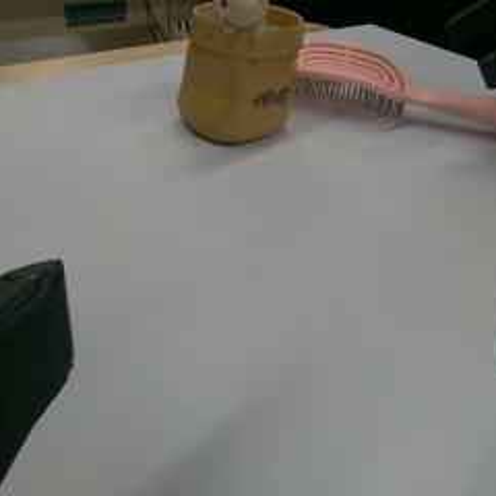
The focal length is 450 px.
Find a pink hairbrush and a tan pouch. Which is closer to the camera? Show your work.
Pink hairbrush: at (346, 75), depth ≈ 36.1 cm
Tan pouch: at (236, 98), depth ≈ 29.2 cm
Comparison: 29.2 < 36.1
Closer to the camera: tan pouch
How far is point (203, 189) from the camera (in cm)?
26.9
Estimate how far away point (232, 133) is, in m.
0.306
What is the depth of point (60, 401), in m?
0.154
